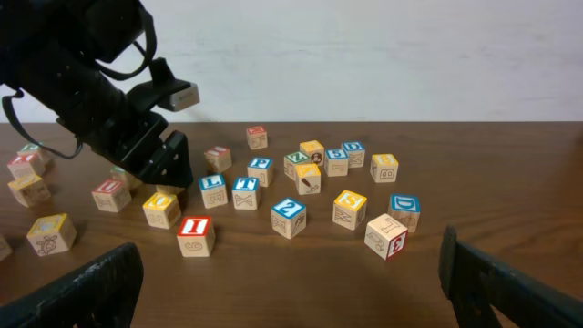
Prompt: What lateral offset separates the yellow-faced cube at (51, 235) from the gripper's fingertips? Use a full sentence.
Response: The horizontal offset in the image from the tool tip to the yellow-faced cube at (51, 235) is 252mm left.

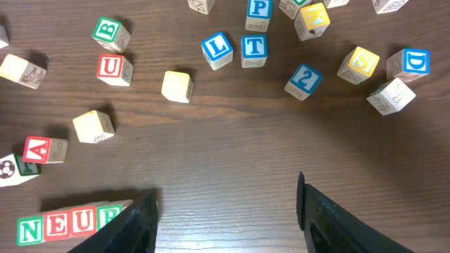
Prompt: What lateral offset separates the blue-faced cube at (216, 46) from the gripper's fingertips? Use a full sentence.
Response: The horizontal offset in the image from the tool tip to the blue-faced cube at (216, 46) is 10mm left.

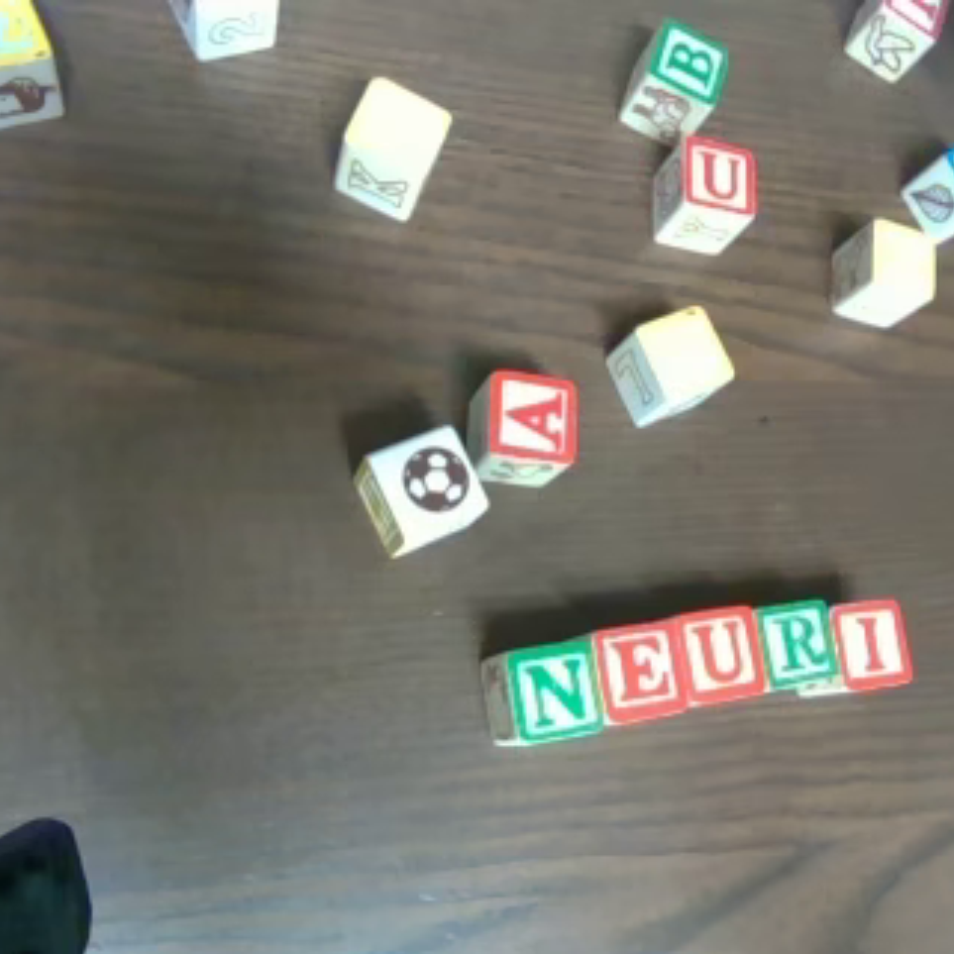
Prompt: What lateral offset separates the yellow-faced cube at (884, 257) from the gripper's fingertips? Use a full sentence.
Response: The horizontal offset in the image from the tool tip to the yellow-faced cube at (884, 257) is 135mm right.

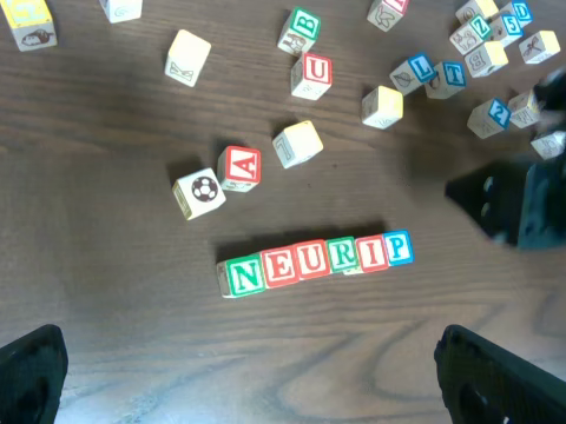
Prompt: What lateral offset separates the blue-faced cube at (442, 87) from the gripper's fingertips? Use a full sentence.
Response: The horizontal offset in the image from the tool tip to the blue-faced cube at (442, 87) is 219mm right.

